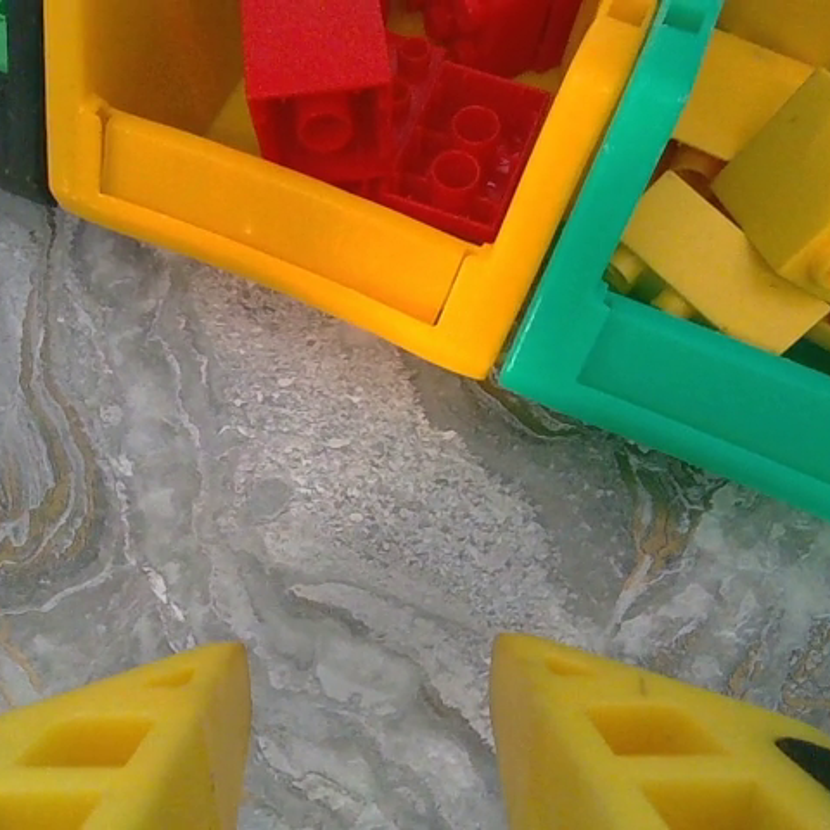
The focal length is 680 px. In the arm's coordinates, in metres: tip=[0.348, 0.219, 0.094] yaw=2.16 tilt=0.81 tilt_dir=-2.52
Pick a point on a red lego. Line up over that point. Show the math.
Red lego: pixel (317, 52)
Spot straight below the gripper: (381, 671)
Offset right in the image ~ -0.009 m
Offset up in the image ~ 0.126 m
Image right, in the arm's axes = (cos(yaw), sin(yaw)) = (cos(2.16), sin(2.16)) = (-0.556, 0.831)
Image up, in the arm's axes = (-sin(yaw), cos(yaw)) = (-0.831, -0.556)
Move = offset right * image right + offset up * image up = -0.009 * (-0.556, 0.831) + 0.126 * (-0.831, -0.556) = (-0.100, -0.078) m
Target = tip + move = (0.348, 0.219) + (-0.100, -0.078) = (0.248, 0.141) m
Length of the move = sqrt((-0.100)**2 + (-0.078)**2) = 0.127 m
Lined up to begin with (within 0.02 m)? 0.127 >= 0.02, so no
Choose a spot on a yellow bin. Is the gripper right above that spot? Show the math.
Yellow bin: pixel (156, 159)
Spot straight below the gripper: (381, 671)
Offset right in the image ~ -0.049 m
Offset up in the image ~ 0.113 m
Image right, in the arm's axes = (cos(yaw), sin(yaw)) = (cos(2.16), sin(2.16)) = (-0.556, 0.831)
Image up, in the arm's axes = (-sin(yaw), cos(yaw)) = (-0.831, -0.556)
Move = offset right * image right + offset up * image up = -0.049 * (-0.556, 0.831) + 0.113 * (-0.831, -0.556) = (-0.067, -0.104) m
Target = tip + move = (0.348, 0.219) + (-0.067, -0.104) = (0.281, 0.115) m
Length of the move = sqrt((-0.067)**2 + (-0.104)**2) = 0.124 m
Lined up (within 0.02 m)? 0.124 >= 0.02, so no
